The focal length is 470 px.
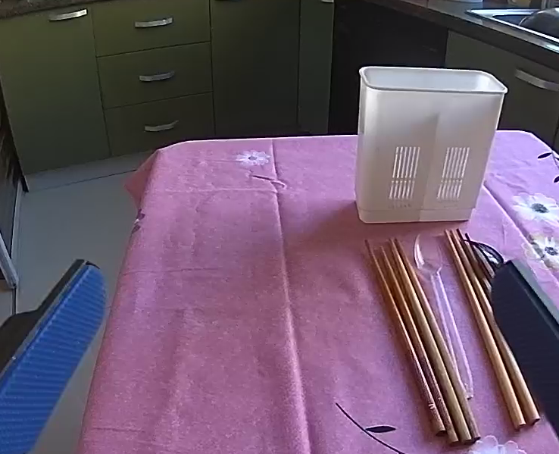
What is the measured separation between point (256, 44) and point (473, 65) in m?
1.04

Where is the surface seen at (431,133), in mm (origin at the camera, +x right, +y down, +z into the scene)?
(148, -88, 429)

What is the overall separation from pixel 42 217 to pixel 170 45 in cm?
85.9

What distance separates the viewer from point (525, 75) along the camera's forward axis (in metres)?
0.92

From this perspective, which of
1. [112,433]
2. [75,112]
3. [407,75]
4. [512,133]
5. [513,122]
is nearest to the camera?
[112,433]

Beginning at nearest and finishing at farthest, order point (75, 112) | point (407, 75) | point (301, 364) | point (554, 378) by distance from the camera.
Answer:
point (554, 378) < point (301, 364) < point (407, 75) < point (75, 112)

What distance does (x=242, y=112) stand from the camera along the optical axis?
202.2 centimetres

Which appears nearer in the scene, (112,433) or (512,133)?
(112,433)

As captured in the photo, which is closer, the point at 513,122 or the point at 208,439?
the point at 208,439

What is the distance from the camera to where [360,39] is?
150.3 cm

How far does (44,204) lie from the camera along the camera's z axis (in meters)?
1.75

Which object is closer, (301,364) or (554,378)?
(554,378)

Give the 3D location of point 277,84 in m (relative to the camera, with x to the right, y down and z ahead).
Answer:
(-0.010, -0.632, 2.008)

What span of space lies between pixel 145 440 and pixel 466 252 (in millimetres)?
347

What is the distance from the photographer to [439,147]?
0.44 meters

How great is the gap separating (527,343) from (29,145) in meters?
1.97

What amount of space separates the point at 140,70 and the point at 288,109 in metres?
0.73

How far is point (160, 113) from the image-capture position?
1.86 m

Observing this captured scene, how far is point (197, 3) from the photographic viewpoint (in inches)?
64.48

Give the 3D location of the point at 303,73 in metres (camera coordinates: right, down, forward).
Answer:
(0.104, -0.672, 1.977)

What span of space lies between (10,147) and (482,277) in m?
1.88

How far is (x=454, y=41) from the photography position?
1104mm

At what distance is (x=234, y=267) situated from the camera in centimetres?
45.0
